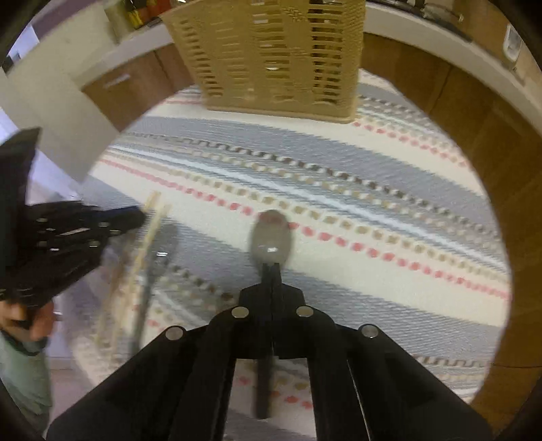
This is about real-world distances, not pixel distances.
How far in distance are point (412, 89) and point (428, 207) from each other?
29.1 centimetres

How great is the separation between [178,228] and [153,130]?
0.17 meters

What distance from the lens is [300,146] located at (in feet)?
0.60

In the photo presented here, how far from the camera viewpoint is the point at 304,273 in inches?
5.63

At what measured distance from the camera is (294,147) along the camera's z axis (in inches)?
7.27

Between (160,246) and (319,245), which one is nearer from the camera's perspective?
(319,245)

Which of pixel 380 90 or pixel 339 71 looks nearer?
pixel 339 71

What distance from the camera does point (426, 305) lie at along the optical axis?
0.377 feet

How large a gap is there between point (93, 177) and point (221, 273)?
286mm

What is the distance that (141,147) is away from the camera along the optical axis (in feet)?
0.77

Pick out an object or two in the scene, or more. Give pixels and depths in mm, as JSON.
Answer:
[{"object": "black-handled spoon", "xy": [271, 239], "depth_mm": 140}]

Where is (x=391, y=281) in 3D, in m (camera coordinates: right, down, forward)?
(0.088, 0.044, 0.128)

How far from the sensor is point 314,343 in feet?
0.21

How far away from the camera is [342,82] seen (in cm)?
14.5

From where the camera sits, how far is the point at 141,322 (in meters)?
0.15

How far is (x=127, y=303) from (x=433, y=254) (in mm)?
274

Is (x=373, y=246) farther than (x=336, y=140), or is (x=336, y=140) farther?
(x=336, y=140)

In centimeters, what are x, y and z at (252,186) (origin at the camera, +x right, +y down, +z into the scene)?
(-1.5, -2.9, 17.7)
